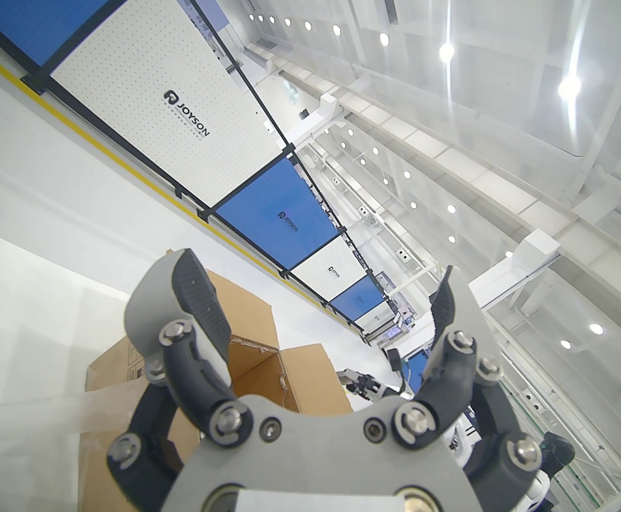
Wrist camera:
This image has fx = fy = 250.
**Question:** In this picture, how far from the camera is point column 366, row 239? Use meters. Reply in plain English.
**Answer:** I'd estimate 7.59 m.

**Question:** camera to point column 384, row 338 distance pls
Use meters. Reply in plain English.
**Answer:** 6.06 m.

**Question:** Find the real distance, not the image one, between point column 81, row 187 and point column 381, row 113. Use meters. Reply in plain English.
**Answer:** Estimated: 7.61 m.

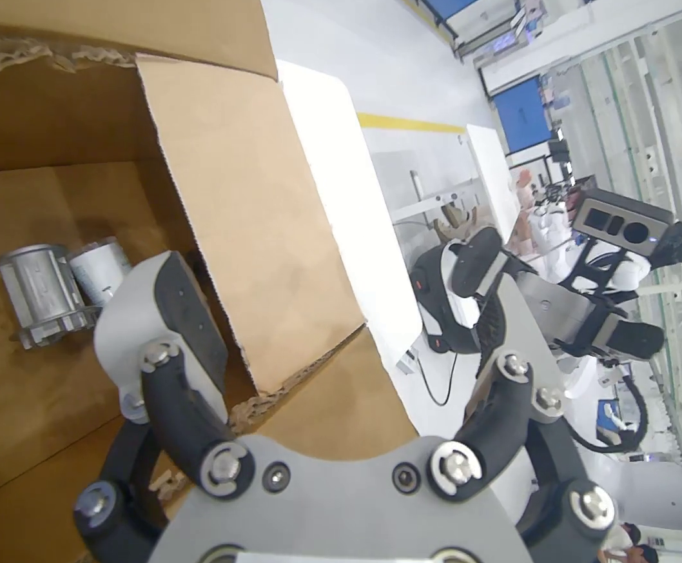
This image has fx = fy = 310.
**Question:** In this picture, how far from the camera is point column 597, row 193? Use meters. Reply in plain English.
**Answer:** I'd estimate 0.25 m.

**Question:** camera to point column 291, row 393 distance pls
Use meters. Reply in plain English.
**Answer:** 0.22 m.

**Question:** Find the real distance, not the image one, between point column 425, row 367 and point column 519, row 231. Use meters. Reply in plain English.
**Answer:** Estimated: 1.03 m.

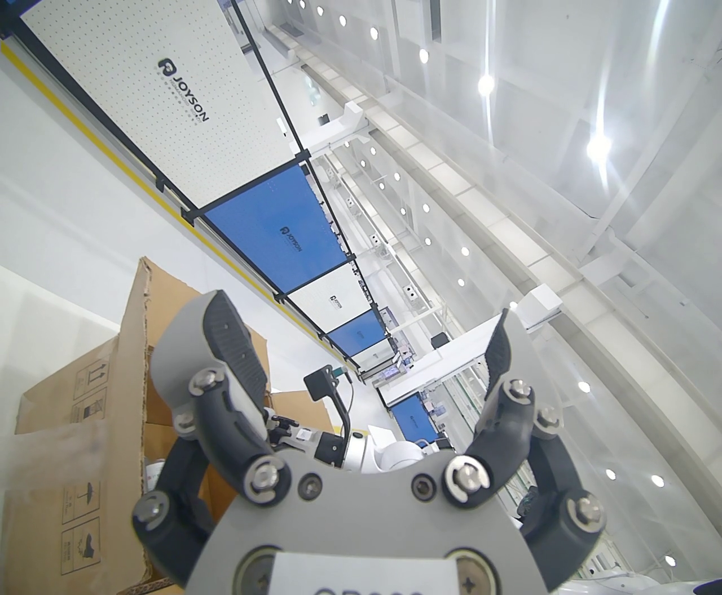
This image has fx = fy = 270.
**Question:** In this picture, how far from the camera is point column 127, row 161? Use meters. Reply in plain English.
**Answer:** I'd estimate 1.75 m.

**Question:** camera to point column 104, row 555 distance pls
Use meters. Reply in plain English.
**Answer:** 0.17 m.

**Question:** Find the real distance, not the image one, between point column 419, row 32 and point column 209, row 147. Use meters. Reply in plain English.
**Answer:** Estimated: 5.82 m.

